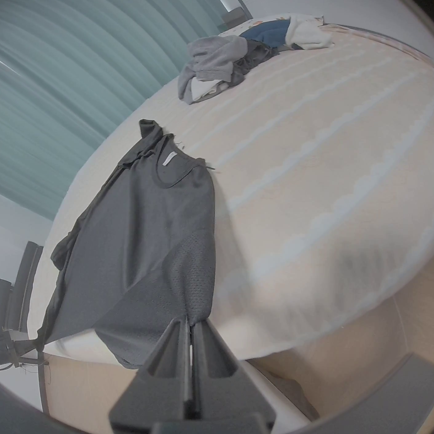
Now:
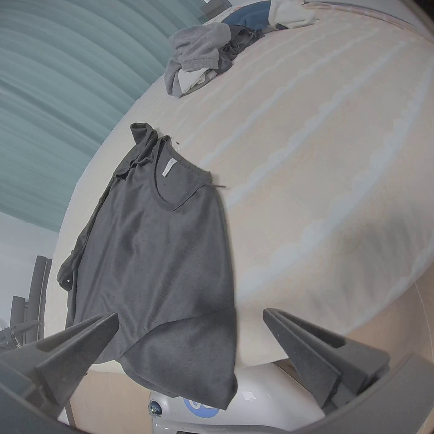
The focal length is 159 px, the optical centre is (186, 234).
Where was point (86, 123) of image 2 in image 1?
[94, 115]
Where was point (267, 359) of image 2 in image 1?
[242, 355]
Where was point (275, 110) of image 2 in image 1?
[276, 131]
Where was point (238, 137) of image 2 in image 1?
[239, 151]
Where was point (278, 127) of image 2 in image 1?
[276, 147]
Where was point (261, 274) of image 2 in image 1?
[244, 276]
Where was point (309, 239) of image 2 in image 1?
[289, 249]
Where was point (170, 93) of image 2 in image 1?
[181, 98]
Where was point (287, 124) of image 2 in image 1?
[285, 145]
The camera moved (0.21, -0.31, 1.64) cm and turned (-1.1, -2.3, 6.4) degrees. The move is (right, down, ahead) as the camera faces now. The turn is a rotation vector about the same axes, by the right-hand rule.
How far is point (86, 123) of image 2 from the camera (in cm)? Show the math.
In image 1: (94, 115)
Lens distortion: too large to triangulate
Depth by eye ~ 117.1 cm
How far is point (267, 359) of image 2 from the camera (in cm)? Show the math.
In image 1: (242, 355)
Lens distortion: too large to triangulate
Depth by eye ~ 9.6 cm
